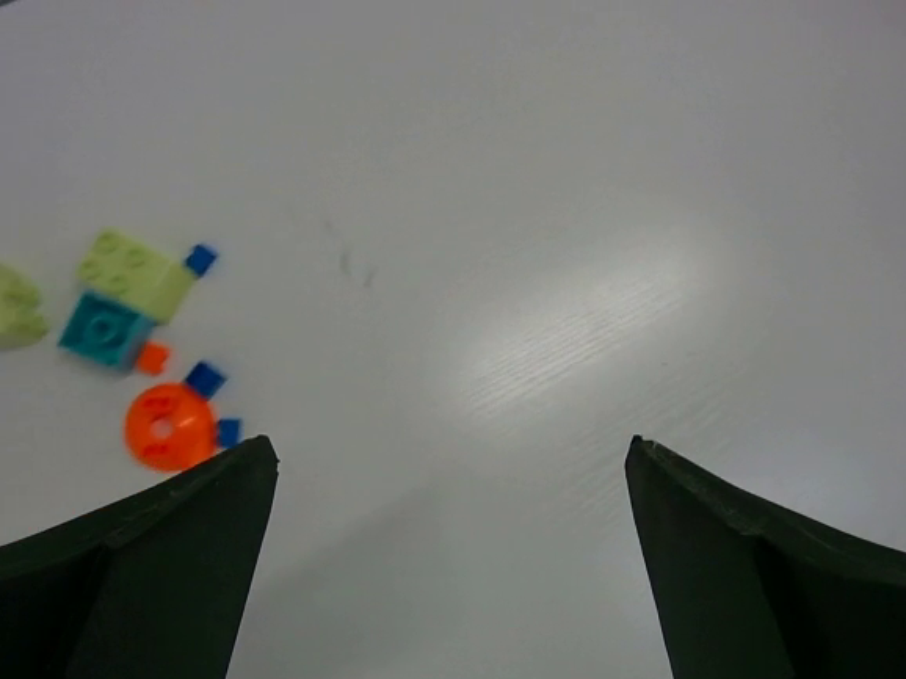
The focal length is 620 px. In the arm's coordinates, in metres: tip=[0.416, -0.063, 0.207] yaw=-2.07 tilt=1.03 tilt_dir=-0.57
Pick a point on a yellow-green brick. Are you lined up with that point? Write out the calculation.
Yellow-green brick: pixel (134, 273)
Going straight down, the gripper lands at: (427, 464)
Gap right in the picture ≈ -0.152 m
Gap up in the picture ≈ 0.098 m
Picture right, in the arm's axes = (cos(yaw), sin(yaw)) = (cos(-2.07), sin(-2.07)) = (-0.479, -0.878)
Picture up, in the arm's axes = (-sin(yaw), cos(yaw)) = (0.878, -0.479)
Move = gap right * picture right + gap up * picture up = -0.152 * (-0.479, -0.878) + 0.098 * (0.878, -0.479) = (0.159, 0.087) m
Goal = tip + move = (0.416, -0.063) + (0.159, 0.087) = (0.575, 0.024) m
Length of the move = sqrt(0.159^2 + 0.087^2) = 0.181 m
Lined up (within 0.02 m)? 0.181 >= 0.02, so no
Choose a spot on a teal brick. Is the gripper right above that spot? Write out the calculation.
Teal brick: pixel (104, 328)
Going straight down, the gripper lands at: (427, 464)
Gap right in the picture ≈ -0.166 m
Gap up in the picture ≈ 0.070 m
Picture right, in the arm's axes = (cos(yaw), sin(yaw)) = (cos(-2.07), sin(-2.07)) = (-0.479, -0.878)
Picture up, in the arm's axes = (-sin(yaw), cos(yaw)) = (0.878, -0.479)
Move = gap right * picture right + gap up * picture up = -0.166 * (-0.479, -0.878) + 0.070 * (0.878, -0.479) = (0.141, 0.112) m
Goal = tip + move = (0.416, -0.063) + (0.141, 0.112) = (0.557, 0.049) m
Length of the move = sqrt(0.141^2 + 0.112^2) = 0.180 m
Lined up (within 0.02 m)? 0.180 >= 0.02, so no
